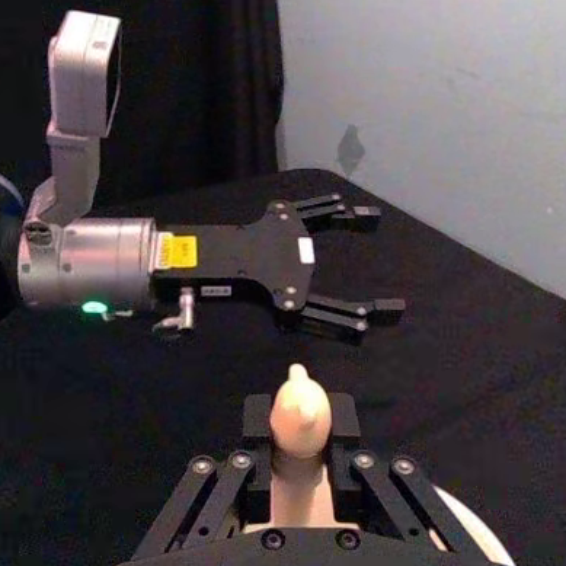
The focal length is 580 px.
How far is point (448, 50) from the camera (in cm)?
59.2
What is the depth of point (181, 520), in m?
0.11
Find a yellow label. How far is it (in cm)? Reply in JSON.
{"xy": [179, 250], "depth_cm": 34.6}
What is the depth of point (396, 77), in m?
0.68
